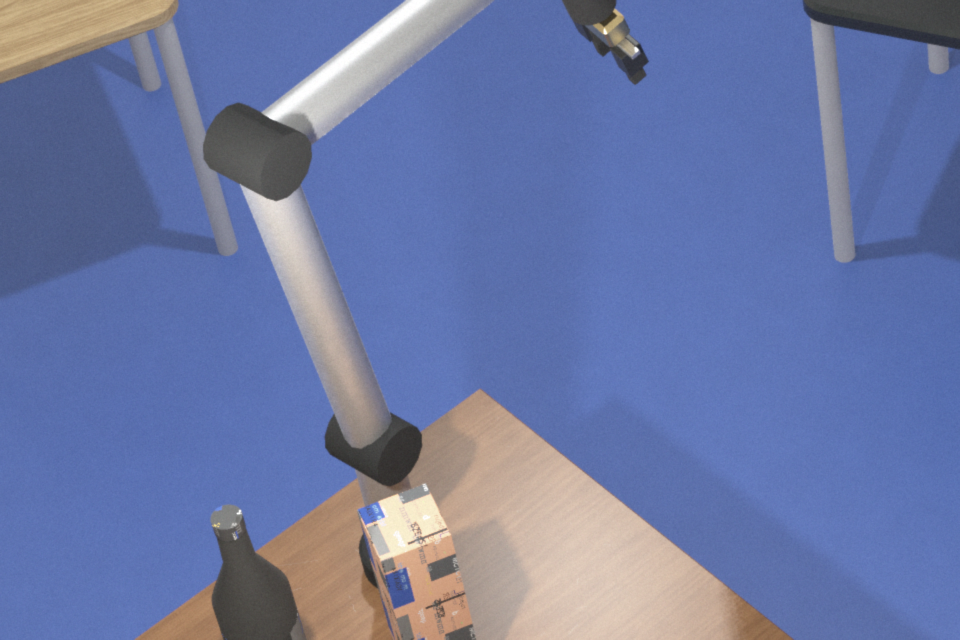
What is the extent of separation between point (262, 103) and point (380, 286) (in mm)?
433

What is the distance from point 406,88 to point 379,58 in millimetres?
1820

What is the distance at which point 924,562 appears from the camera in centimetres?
405.7

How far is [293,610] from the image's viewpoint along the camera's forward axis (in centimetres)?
314.9

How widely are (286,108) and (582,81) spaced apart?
185.6 cm

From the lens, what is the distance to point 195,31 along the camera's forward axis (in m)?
4.94

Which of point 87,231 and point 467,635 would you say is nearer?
point 467,635

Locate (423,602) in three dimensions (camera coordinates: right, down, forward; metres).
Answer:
(-0.054, 0.269, 3.157)

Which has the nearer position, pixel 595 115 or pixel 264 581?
pixel 264 581

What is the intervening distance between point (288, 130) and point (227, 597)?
0.49 metres

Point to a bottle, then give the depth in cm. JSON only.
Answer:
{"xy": [250, 587], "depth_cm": 310.1}

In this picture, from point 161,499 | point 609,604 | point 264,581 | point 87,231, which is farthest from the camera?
point 87,231

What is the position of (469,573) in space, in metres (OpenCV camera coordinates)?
(-0.011, 0.257, 3.360)

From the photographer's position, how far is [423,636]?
10.467 ft

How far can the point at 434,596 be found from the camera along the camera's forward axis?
3157 millimetres

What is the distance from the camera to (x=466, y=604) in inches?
125.25

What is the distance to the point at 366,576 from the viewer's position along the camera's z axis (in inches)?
132.63

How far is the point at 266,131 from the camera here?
2.88 meters
